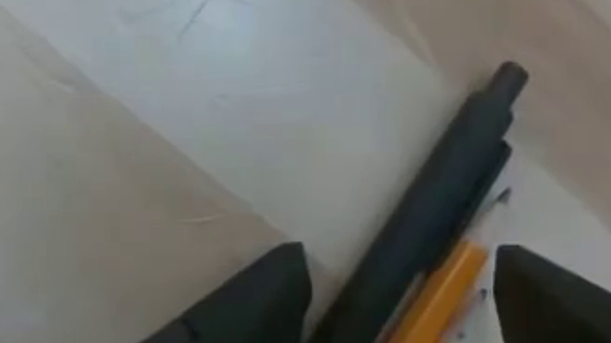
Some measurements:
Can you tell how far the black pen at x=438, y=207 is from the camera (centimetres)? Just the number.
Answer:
11.1
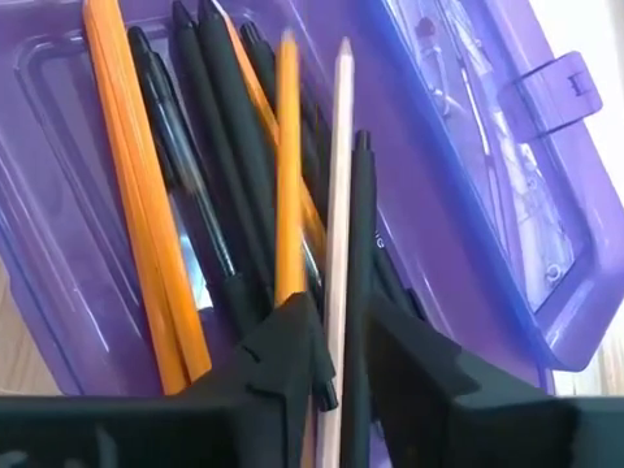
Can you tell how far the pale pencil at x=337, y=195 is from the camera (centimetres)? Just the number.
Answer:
15.2
